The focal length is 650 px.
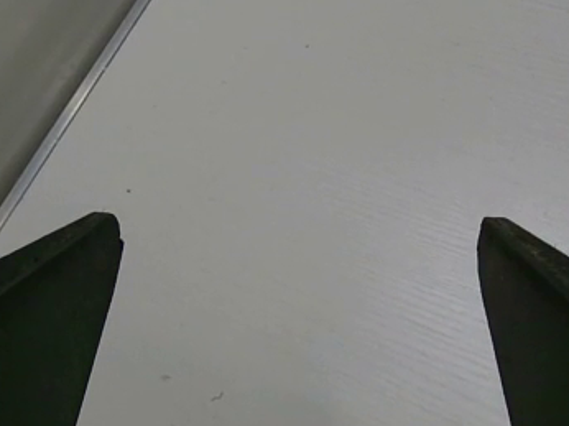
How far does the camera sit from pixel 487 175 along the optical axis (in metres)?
0.392

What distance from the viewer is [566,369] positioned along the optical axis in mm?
95

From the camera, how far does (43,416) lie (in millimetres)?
117

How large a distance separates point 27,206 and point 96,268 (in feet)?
1.093

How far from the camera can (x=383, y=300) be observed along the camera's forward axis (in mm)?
378

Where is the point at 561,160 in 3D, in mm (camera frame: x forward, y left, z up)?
(386, -170, 32)

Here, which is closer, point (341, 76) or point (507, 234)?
point (507, 234)

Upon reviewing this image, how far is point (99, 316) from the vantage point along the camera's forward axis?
0.474 ft

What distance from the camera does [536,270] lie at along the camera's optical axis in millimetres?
108

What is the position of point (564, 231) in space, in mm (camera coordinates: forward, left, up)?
(371, -164, -10)

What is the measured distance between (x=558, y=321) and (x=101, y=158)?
0.394 meters

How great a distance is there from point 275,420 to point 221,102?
211 millimetres

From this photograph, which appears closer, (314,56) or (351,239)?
(351,239)

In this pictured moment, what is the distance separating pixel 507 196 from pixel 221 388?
0.202 meters

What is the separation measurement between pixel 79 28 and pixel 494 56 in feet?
1.065

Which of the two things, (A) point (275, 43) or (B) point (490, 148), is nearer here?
(B) point (490, 148)

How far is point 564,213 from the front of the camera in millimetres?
374

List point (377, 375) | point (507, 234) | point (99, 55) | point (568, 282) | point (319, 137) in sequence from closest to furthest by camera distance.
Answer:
point (568, 282) < point (507, 234) < point (377, 375) < point (319, 137) < point (99, 55)

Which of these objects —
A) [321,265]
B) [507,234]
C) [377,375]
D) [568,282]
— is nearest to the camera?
[568,282]

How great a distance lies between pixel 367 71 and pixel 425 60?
1.57 inches

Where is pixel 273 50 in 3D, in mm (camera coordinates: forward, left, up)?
(456, 7, 117)

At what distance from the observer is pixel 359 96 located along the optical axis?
42.9 centimetres

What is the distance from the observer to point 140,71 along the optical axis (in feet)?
1.545
